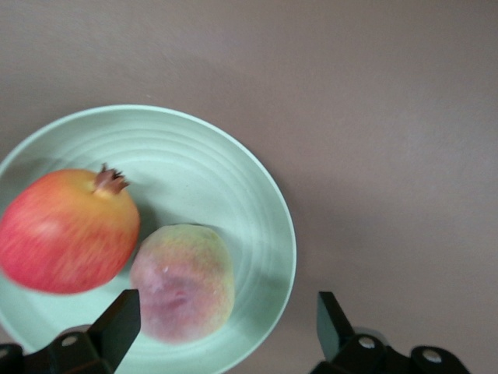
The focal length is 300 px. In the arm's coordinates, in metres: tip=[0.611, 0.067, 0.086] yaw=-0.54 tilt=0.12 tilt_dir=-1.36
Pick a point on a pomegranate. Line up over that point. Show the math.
Pomegranate: at (68, 231)
Spot straight below the gripper: (229, 263)
Error right in the picture ~ -0.086 m
Error up in the picture ~ 0.037 m
Picture right, in the arm's axes = (cos(yaw), sin(yaw)) = (cos(-0.54), sin(-0.54)) = (0.858, -0.514)
Picture up, in the arm's axes = (-sin(yaw), cos(yaw)) = (0.514, 0.858)
Move = error right * picture right + error up * picture up = -0.086 * (0.858, -0.514) + 0.037 * (0.514, 0.858) = (-0.055, 0.076) m
Target = tip + move = (0.611, 0.067) + (-0.055, 0.076) = (0.556, 0.143) m
Length of the move = sqrt((-0.055)**2 + 0.076**2) = 0.094 m
Lined up already (within 0.02 m)? 0.094 >= 0.02, so no
